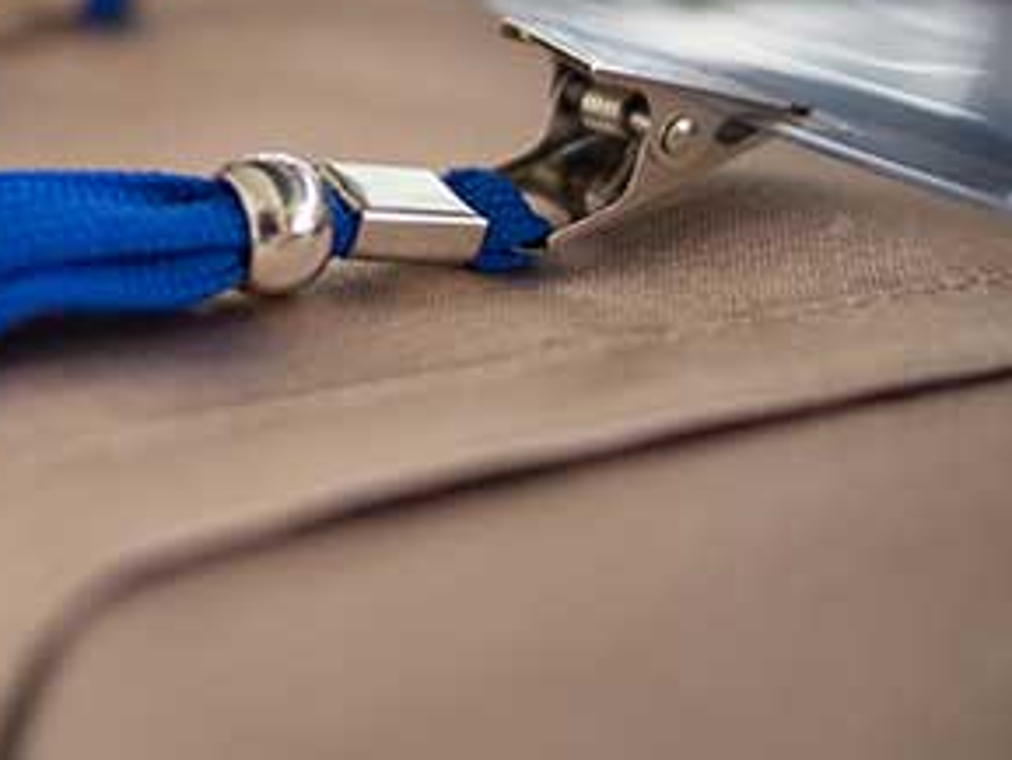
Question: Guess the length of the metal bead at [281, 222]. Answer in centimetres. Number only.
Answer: 1.4

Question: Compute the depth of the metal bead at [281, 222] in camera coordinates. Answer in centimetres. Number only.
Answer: 36.7

